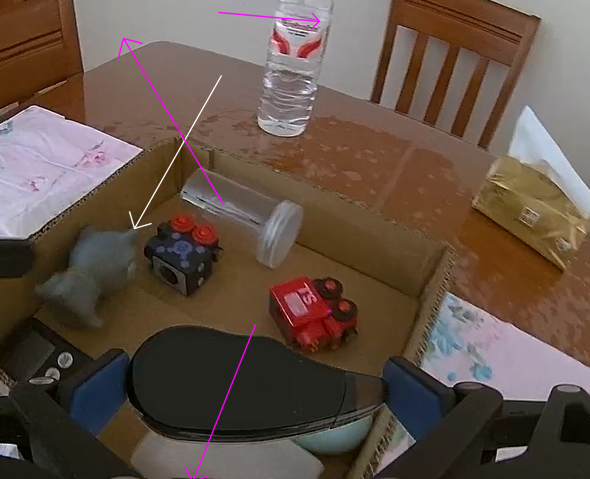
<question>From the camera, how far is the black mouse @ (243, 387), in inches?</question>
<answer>4.9 inches</answer>
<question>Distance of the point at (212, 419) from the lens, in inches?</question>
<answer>4.5 inches</answer>
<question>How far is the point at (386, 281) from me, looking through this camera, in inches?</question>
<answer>14.1 inches</answer>
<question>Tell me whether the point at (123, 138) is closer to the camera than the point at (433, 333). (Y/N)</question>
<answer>N</answer>
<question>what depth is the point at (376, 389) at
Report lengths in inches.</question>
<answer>5.2 inches</answer>
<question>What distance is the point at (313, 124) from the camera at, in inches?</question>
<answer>21.7 inches</answer>
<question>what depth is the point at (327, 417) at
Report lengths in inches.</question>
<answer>4.9 inches</answer>
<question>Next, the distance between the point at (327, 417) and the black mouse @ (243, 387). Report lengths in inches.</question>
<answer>1.0 inches</answer>
